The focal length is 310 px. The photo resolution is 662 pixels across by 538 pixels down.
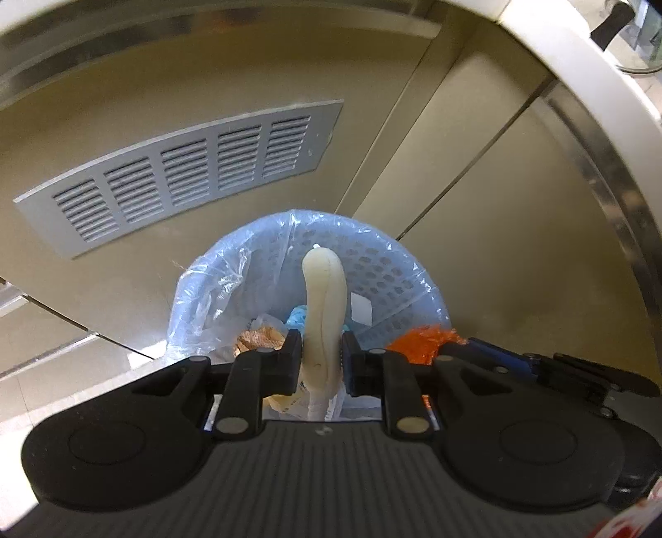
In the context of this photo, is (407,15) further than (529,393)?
Yes

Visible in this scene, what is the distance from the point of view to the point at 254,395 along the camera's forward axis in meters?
0.074

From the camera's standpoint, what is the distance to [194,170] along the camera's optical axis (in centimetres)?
18.7

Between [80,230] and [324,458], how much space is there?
0.210 m

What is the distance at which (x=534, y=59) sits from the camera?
14.2cm

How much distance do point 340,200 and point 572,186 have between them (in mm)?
256

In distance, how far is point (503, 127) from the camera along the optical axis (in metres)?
0.195

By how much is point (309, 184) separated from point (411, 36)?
16.8 centimetres

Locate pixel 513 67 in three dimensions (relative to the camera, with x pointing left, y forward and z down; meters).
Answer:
(-0.142, 0.161, -0.145)

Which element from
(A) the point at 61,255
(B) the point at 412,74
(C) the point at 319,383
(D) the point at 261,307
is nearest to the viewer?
(C) the point at 319,383

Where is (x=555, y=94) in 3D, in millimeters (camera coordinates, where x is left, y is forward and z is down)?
(-161, 142, -115)

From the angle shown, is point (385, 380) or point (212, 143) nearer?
point (385, 380)

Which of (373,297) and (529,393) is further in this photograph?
(373,297)

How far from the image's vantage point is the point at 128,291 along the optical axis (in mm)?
275

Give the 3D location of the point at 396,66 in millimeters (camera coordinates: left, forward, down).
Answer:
(-54, 184, -141)

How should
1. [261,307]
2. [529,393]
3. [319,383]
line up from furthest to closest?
[261,307] → [319,383] → [529,393]

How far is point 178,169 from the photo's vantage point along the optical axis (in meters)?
0.178

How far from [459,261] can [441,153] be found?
0.109m

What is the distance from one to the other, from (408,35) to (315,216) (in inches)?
6.68

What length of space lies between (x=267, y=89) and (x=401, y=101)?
0.126 meters

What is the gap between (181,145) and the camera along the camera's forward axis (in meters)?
0.161

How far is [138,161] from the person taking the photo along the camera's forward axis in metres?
0.151

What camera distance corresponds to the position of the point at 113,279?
24.1cm
